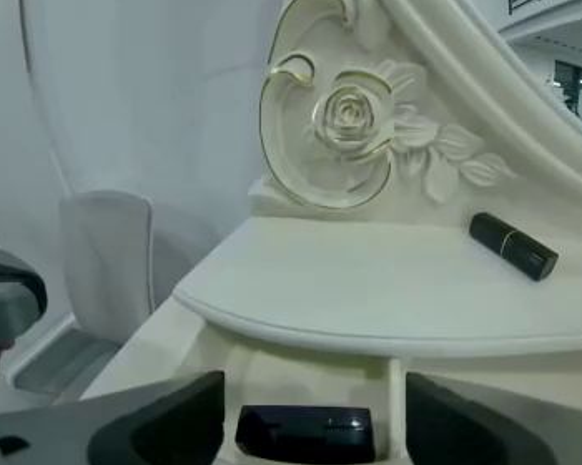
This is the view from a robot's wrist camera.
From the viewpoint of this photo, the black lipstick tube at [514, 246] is 144mm away.
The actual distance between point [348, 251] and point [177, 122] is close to 316mm.
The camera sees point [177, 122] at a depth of 346mm.
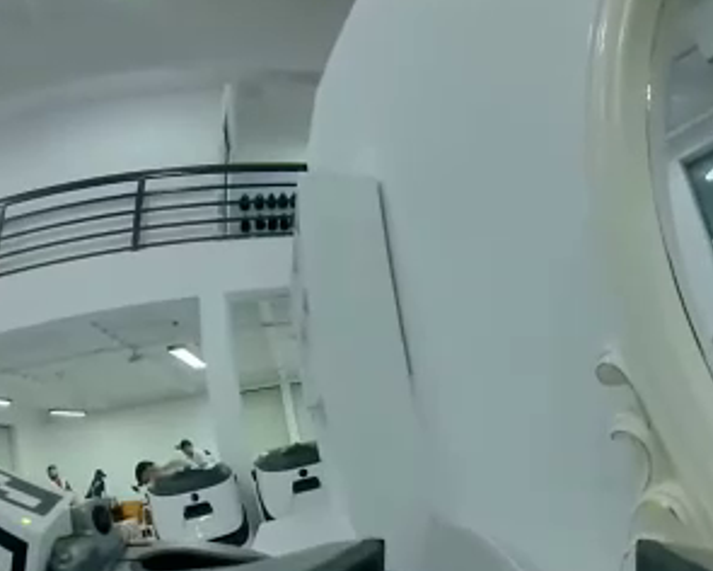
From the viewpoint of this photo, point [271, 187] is 3806mm away.
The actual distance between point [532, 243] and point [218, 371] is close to 2846mm.
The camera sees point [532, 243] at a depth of 461mm.
